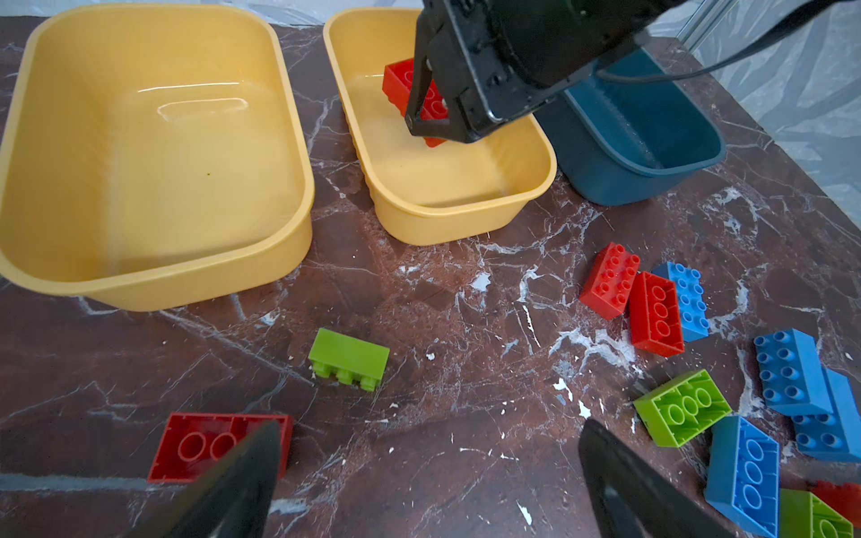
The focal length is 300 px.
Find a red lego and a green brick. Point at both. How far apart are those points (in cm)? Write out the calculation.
Red lego: at (617, 264), depth ≈ 27.9 cm
Green brick: at (680, 410), depth ≈ 22.9 cm
Offset in the image plane ≈ 10.5 cm
Depth offset = 27.9 − 22.9 = 5.0 cm
Distance = √(offset in the image plane² + depth offset²) = √(10.5² + 5.0²) = 11.6 cm
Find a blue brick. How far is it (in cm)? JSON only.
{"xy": [742, 488], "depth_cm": 21.2}
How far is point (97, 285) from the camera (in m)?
0.154
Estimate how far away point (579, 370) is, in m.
0.251
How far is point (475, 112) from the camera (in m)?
0.146
